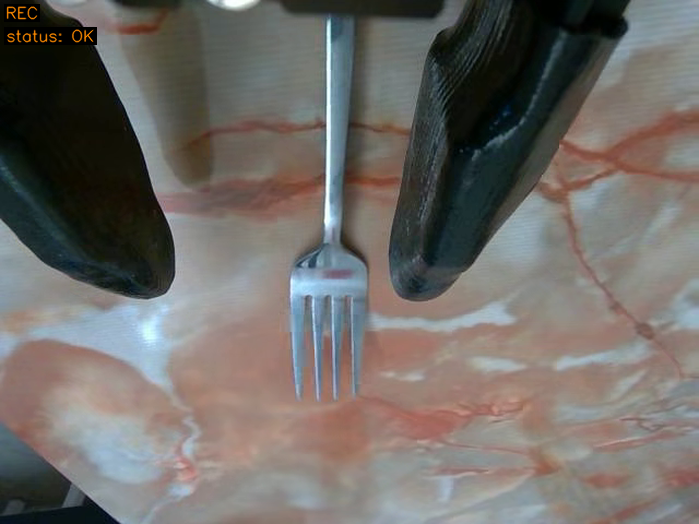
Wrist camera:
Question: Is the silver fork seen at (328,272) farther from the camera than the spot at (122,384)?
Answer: no

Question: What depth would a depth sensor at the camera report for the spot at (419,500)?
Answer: 9.7 inches

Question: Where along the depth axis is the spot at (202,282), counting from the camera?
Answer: 5.2 inches

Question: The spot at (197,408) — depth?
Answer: 6.9 inches

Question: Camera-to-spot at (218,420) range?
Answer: 7.1 inches

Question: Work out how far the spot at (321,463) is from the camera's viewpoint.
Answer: 8.3 inches

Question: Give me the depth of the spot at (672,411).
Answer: 8.0 inches

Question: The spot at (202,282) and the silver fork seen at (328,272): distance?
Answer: 1.5 inches

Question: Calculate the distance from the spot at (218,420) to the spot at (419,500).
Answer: 5.2 inches

